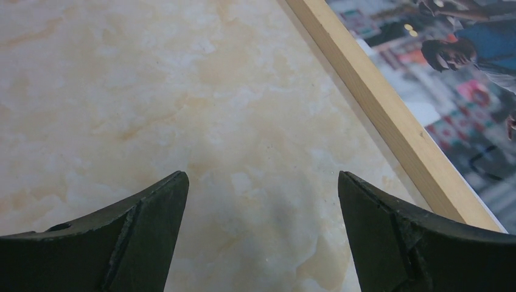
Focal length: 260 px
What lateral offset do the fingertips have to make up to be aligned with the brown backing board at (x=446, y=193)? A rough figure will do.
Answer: Roughly 131 mm right.
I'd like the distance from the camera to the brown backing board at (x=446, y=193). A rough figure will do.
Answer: It's 185 mm away.
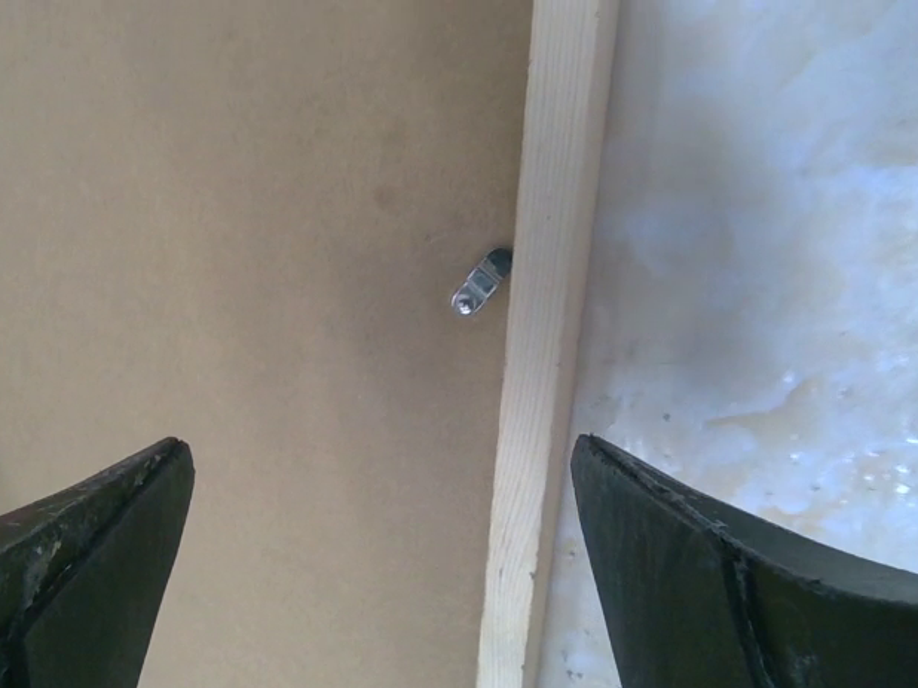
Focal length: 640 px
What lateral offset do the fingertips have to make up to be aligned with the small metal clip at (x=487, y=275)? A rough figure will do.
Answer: Roughly 29 mm right.
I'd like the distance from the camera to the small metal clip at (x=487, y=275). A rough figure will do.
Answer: It's 177 mm away.
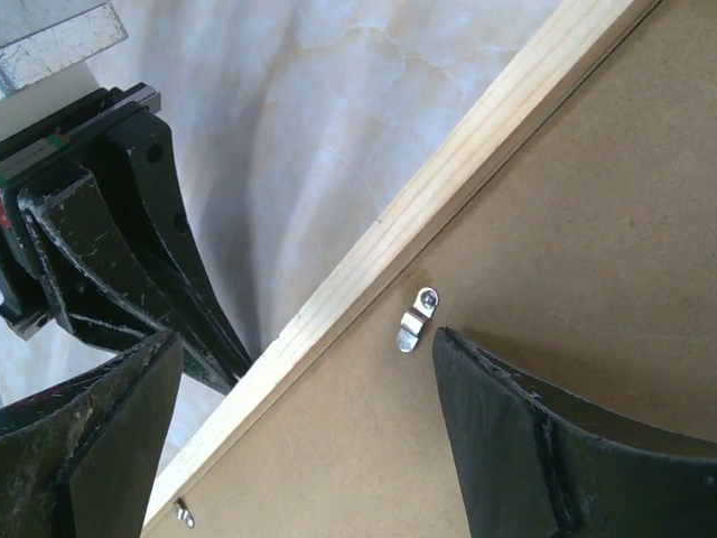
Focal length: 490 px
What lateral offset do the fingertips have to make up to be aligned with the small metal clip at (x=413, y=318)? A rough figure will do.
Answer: Roughly 35 mm right.
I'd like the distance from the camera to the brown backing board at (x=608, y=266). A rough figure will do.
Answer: It's 127 mm away.
